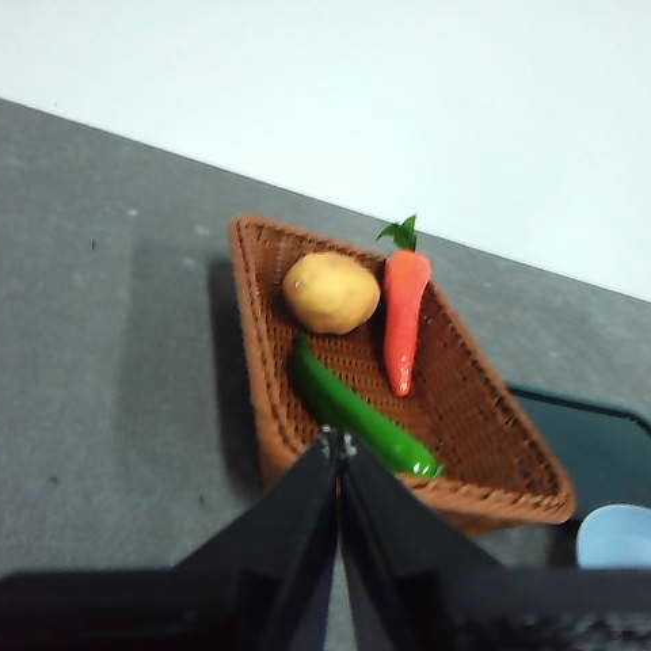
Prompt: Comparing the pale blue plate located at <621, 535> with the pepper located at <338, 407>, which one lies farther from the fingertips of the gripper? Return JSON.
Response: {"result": "pale blue plate"}

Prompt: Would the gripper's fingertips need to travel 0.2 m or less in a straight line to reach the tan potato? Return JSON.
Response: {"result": false}

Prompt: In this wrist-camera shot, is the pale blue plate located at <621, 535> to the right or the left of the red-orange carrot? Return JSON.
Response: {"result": "right"}

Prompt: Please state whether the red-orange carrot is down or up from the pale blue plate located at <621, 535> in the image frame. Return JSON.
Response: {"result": "up"}

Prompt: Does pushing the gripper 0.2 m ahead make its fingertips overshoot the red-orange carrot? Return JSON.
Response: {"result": false}

